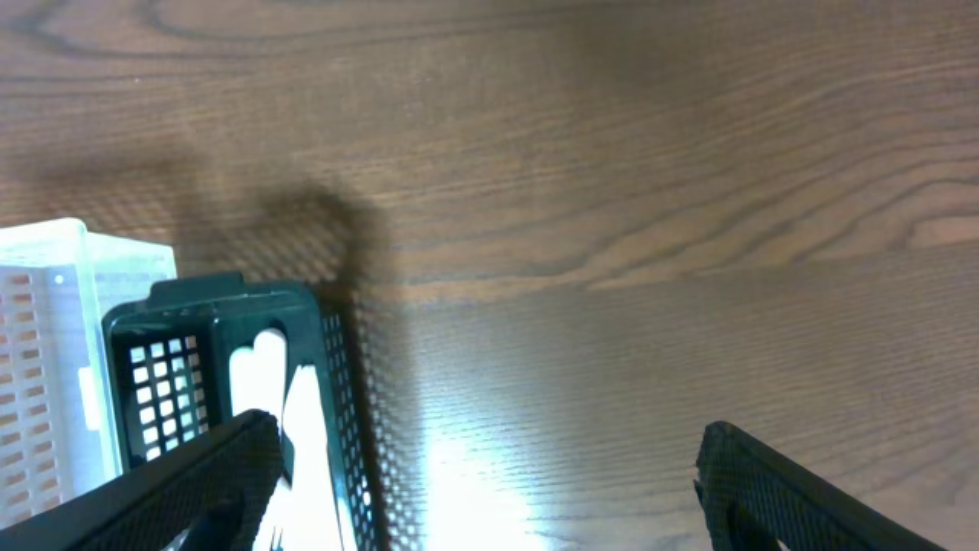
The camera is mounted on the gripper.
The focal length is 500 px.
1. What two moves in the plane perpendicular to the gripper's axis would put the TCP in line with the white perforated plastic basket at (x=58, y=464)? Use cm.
Move 31.1cm to the left and 20.4cm down.
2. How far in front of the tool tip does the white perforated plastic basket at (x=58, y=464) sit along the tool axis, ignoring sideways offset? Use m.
0.194m.
